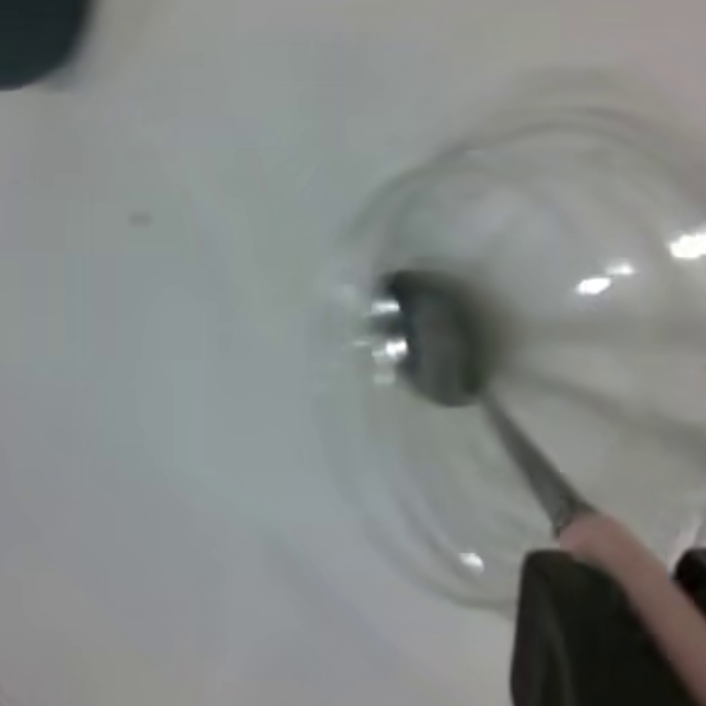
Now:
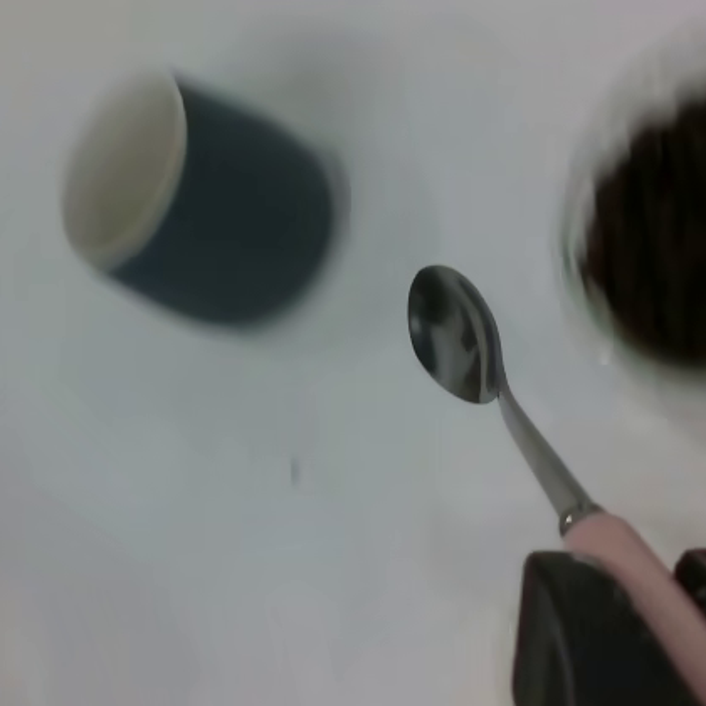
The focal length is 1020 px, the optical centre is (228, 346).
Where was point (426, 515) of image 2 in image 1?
[249, 202]
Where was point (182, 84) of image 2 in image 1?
out of view
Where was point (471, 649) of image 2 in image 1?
[329, 358]
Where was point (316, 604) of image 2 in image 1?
[184, 370]
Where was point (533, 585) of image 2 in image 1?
on the gripper
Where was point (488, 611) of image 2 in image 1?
[334, 298]
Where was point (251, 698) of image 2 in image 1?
[159, 508]
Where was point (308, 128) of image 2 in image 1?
out of view
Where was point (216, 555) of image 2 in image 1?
[95, 354]
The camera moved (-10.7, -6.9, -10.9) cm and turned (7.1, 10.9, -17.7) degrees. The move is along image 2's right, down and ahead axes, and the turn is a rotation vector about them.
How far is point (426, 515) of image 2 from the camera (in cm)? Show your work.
Match in image 1: (249, 202)
Lens distortion: small
Without the rotation = (249, 202) rotated by (-7.1, -10.9, 17.7) degrees = (81, 310)
Parallax in x = 81 - 426 = -345 px
Pixels from centre = 81 - 228 = -147 px
Depth = (focal length * move right - pixels from centre * move ahead) / parallax = (1020 * (-10.7) - (-147) * (-10.9)) / (-345) = (-10914 - 1602.3) / (-345) = -12516.3 / (-345) = 36.3 cm
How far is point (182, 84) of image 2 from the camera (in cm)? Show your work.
Match in image 1: out of view, so can't triangulate
Estimated depth ~ 38.9 cm
